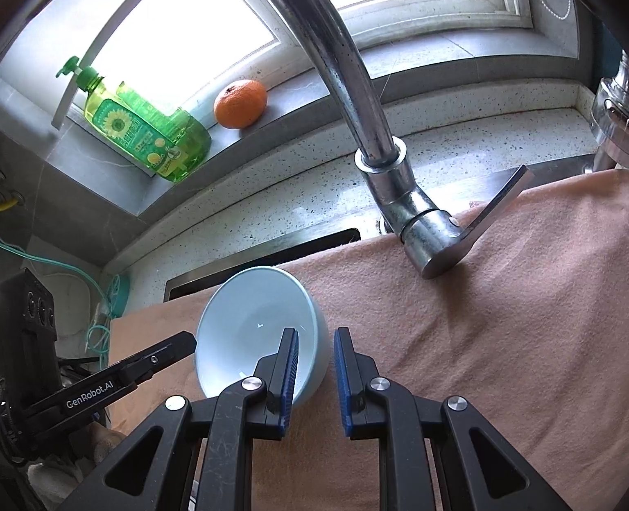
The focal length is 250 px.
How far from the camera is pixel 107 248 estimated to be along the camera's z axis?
19.01 inches

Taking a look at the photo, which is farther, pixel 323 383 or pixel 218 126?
pixel 218 126

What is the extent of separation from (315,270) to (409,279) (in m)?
0.082

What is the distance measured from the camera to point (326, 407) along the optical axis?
0.167 meters

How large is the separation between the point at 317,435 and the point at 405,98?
350mm

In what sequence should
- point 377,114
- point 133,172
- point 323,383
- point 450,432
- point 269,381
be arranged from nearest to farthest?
point 450,432, point 269,381, point 377,114, point 323,383, point 133,172

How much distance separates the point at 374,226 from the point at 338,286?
0.270ft

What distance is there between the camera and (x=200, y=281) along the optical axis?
0.352 meters

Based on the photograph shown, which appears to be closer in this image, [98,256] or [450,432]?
[450,432]

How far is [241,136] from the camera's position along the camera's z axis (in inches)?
11.78

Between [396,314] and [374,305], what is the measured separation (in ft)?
0.063

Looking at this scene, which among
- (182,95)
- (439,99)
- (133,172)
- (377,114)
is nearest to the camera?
(377,114)

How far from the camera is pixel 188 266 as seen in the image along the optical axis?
0.387 m

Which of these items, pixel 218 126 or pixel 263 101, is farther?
pixel 218 126

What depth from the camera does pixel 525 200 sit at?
0.146 metres

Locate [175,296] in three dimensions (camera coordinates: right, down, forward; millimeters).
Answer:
(-236, 67, 377)

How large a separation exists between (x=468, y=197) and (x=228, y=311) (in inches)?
9.49

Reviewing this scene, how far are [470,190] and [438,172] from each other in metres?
0.044

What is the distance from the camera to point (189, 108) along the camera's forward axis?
1.121ft

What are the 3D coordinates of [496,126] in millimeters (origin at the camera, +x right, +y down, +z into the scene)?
(225, -166, 224)

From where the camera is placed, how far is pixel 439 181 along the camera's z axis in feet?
0.780

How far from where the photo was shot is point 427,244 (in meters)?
0.146

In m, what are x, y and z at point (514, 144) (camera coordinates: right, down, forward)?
(0.232, -0.134, 0.205)
